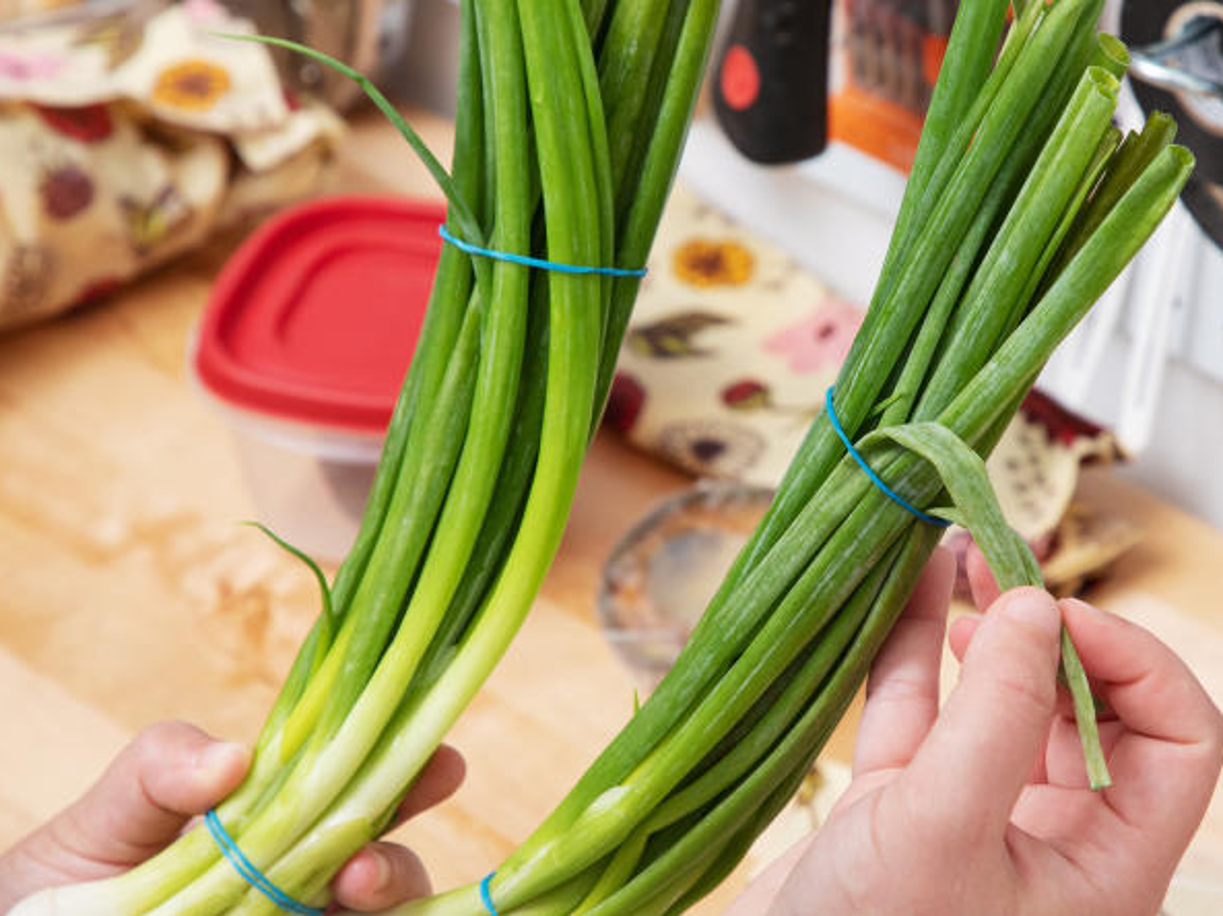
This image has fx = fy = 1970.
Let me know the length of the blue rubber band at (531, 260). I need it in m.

The physical length of the blue rubber band at (531, 260) comes to roughly 0.049 metres.

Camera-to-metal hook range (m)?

As far as I can tell, the metal hook is 0.563 metres from the camera.

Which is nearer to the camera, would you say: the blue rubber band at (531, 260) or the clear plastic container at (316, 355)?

Weighing the blue rubber band at (531, 260) against the clear plastic container at (316, 355) for camera distance, the nearer is the blue rubber band.

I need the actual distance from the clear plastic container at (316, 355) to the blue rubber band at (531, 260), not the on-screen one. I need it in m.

A straight line from the clear plastic container at (316, 355) to the blue rubber band at (531, 260) would be 0.295 metres long.

